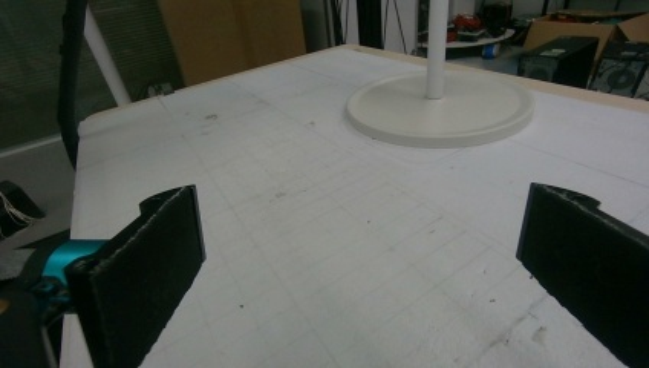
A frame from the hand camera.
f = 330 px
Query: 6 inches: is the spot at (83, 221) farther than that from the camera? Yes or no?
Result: Yes
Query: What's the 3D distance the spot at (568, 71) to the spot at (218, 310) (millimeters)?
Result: Straight line: 1817 millimeters.
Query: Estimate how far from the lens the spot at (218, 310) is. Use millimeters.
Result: I'd say 194 millimeters.
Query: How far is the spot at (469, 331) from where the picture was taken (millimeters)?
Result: Around 163 millimeters.
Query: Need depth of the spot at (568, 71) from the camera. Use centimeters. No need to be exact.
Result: 147 centimeters.
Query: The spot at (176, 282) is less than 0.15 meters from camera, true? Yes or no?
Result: Yes
